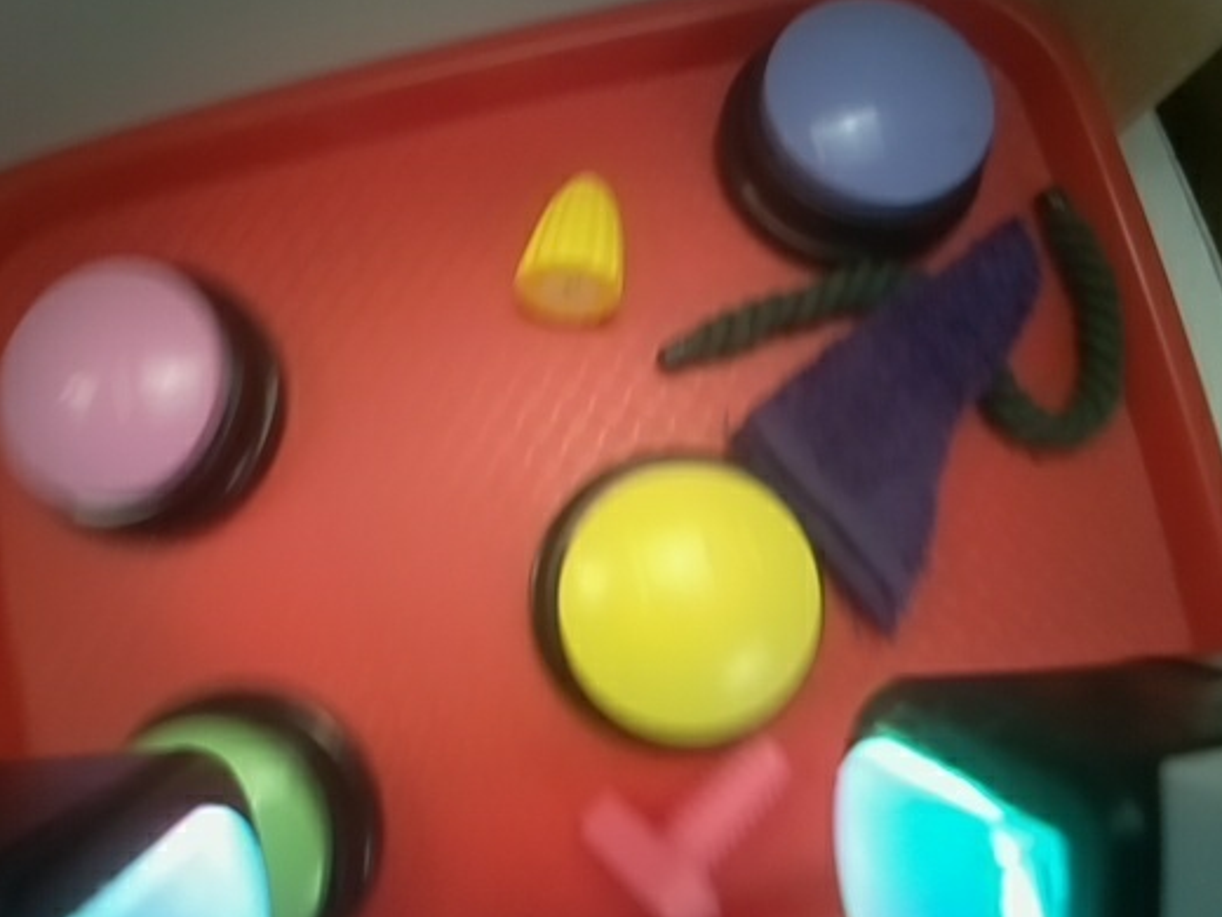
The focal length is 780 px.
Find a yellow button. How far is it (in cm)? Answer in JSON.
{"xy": [689, 596], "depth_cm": 20.8}
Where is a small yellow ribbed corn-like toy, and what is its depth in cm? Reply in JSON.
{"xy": [569, 276], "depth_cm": 23.2}
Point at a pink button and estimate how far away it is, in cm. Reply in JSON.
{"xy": [111, 393], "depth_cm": 21.7}
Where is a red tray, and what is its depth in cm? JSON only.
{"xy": [367, 201], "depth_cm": 25.8}
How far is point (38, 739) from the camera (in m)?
0.24
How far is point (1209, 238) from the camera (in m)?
0.26
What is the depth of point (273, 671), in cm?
23.9
